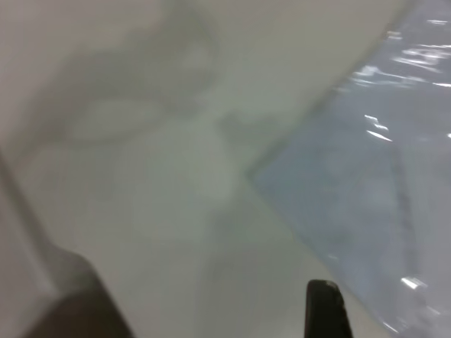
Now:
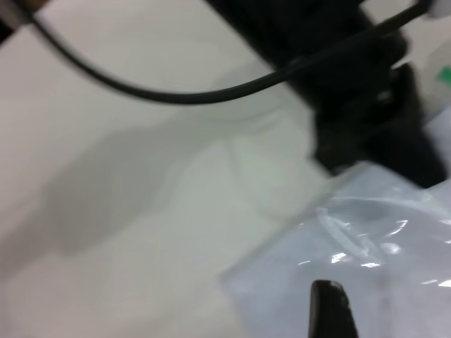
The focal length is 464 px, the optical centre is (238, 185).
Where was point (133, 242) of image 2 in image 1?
[157, 156]
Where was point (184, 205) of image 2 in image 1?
[202, 118]
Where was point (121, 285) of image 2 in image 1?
[152, 194]
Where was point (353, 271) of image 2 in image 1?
[362, 149]
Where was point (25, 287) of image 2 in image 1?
[59, 209]
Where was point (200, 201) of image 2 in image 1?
[216, 112]
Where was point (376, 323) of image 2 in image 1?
[386, 186]
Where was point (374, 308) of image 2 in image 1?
[383, 175]
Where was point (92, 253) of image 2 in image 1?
[119, 171]
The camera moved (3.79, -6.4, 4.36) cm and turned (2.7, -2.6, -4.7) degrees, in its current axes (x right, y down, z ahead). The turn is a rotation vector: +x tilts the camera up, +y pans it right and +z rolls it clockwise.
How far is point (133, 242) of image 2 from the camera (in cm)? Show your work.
Same point in image 1: (157, 156)
Lens distortion: small
With the camera's turn undone = (157, 156) rotated by (-2.7, 2.6, 4.7) degrees = (180, 172)
Shift in y = 172 - 242 = -70 px
Pixels from centre = 172 - 185 = -13 px
Depth = (focal length · move down - pixels from centre · move ahead) / shift = (464 · (-6.4) - (-13) · 4.36) / (-70) = (-2969.6 - (-56.68)) / (-70) = -2912.92 / (-70) = 41.6 cm
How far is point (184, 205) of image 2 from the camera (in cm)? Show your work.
Same point in image 1: (202, 118)
Lens distortion: small
With the camera's turn undone = (202, 118) rotated by (-2.7, 2.6, 4.7) degrees = (228, 138)
Shift in y = 138 - 205 = -67 px
Pixels from centre = 138 - 185 = -47 px
Depth = (focal length · move down - pixels from centre · move ahead) / shift = (464 · (-6.4) - (-47) · 4.36) / (-67) = (-2969.6 - (-204.92)) / (-67) = -2764.68 / (-67) = 41.3 cm
